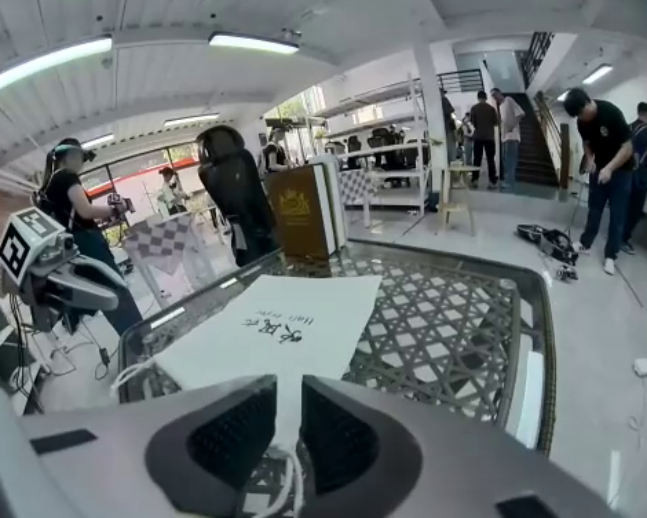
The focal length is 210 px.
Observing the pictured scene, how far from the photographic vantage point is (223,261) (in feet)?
9.101

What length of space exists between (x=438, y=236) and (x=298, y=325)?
2434mm

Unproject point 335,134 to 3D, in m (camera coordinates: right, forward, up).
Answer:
(0.257, 3.461, 2.214)

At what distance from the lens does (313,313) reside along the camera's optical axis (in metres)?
0.312

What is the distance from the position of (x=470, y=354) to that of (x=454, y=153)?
3907 mm

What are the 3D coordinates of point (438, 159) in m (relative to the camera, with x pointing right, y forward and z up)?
(1.789, 2.932, 1.527)

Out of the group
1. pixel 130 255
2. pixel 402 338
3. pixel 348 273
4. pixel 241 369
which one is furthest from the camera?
pixel 130 255

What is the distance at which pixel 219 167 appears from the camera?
3.019ft

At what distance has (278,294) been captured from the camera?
37.8 cm

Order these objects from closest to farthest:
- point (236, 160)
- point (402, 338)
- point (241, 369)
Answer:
point (241, 369)
point (402, 338)
point (236, 160)

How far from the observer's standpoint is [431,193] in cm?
318.3

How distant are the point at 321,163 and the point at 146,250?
4.898ft

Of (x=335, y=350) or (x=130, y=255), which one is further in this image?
(x=130, y=255)

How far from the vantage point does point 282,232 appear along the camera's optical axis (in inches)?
21.88

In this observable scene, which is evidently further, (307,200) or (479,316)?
(307,200)

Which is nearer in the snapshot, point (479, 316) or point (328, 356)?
point (328, 356)

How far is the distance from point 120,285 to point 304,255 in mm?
416

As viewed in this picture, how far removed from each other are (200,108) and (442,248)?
15.719ft

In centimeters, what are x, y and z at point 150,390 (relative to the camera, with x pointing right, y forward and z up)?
(-24.4, 20.2, -19.0)

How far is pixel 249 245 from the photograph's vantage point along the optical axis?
3.730ft

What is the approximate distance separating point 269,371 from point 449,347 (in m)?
0.231

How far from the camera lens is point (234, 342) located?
270 millimetres

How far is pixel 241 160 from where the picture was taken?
34.03 inches
